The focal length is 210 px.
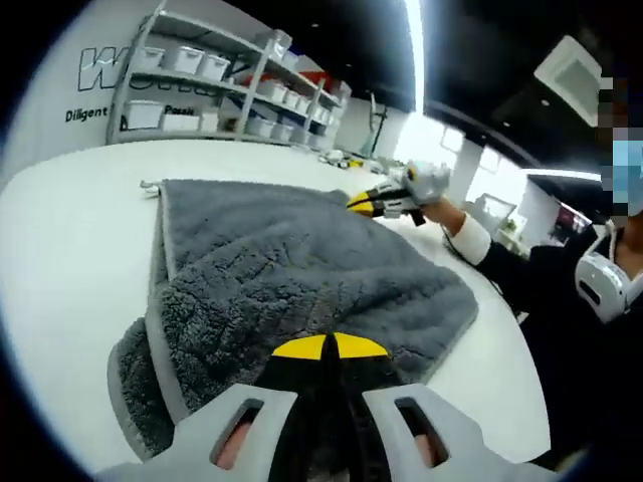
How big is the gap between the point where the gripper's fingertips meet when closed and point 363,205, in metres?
0.287

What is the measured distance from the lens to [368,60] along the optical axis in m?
2.953

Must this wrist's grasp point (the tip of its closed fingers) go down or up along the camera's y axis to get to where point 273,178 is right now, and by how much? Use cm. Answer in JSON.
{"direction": "up", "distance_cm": 19.3}

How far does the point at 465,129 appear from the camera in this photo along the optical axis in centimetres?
441.6

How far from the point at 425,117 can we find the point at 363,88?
1996 millimetres

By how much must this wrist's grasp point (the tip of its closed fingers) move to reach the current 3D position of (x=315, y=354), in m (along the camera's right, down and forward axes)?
(-0.002, 0.002, -0.036)

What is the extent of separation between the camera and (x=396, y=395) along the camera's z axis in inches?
2.40

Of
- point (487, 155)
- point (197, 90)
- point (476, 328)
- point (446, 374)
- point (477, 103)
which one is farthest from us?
point (487, 155)

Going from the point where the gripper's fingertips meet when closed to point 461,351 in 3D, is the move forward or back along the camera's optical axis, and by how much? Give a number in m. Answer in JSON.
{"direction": "forward", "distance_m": 0.025}

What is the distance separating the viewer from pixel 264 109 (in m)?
3.086

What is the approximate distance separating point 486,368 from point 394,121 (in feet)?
21.876

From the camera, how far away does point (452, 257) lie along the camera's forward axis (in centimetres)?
39.5

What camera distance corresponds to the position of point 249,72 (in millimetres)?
2274

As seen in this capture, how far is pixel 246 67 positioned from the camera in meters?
2.168

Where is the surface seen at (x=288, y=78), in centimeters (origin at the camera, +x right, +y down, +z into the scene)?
(-59.2, -263.6, 270.4)

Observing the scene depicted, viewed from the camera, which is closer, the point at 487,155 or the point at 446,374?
the point at 446,374

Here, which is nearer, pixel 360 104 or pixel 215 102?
pixel 215 102

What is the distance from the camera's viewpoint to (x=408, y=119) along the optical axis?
5203mm

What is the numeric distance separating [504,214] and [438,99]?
14.549 feet

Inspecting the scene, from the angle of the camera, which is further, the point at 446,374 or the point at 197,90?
the point at 197,90

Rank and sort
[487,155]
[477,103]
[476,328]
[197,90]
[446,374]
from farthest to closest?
1. [487,155]
2. [477,103]
3. [197,90]
4. [476,328]
5. [446,374]

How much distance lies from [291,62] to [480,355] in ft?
11.317

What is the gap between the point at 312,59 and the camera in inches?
131.43

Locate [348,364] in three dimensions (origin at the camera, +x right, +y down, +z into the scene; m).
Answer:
(0.010, 0.053, 0.081)

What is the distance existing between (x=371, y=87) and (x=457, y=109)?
227.4 cm

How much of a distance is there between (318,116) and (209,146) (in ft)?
11.807

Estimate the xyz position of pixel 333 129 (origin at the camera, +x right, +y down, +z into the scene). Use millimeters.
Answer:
(197, -2812, 4858)
